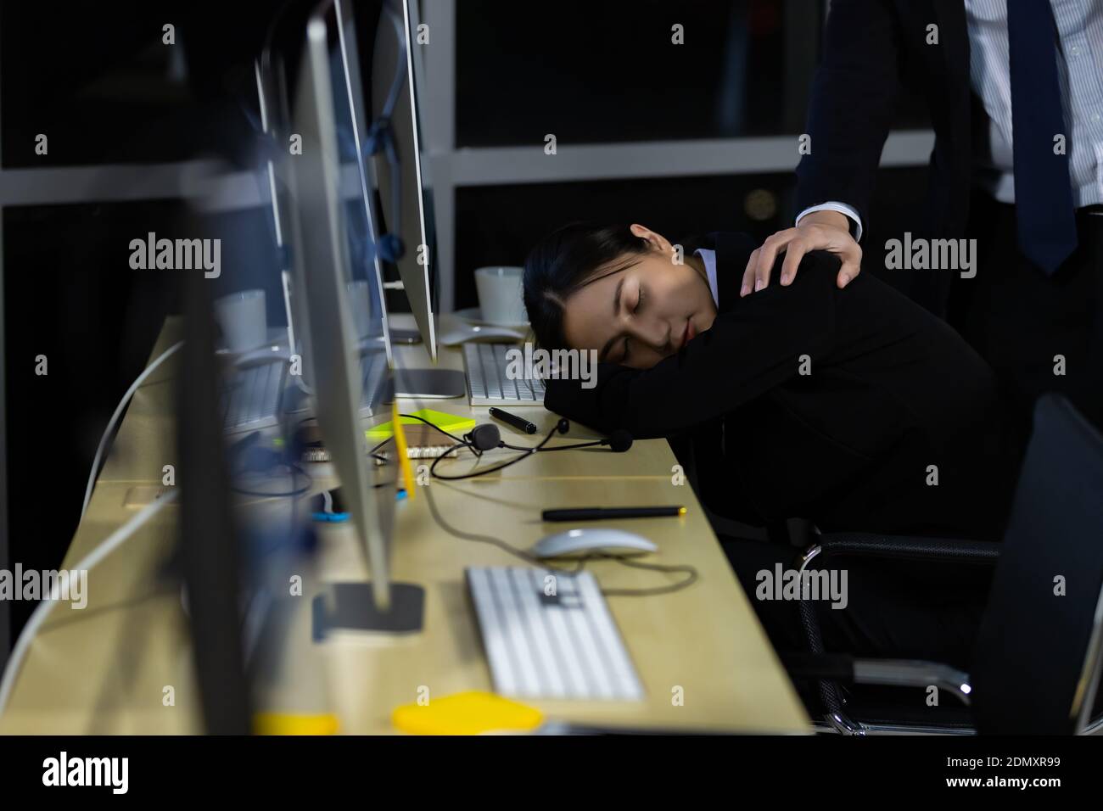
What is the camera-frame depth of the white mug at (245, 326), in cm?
198.2
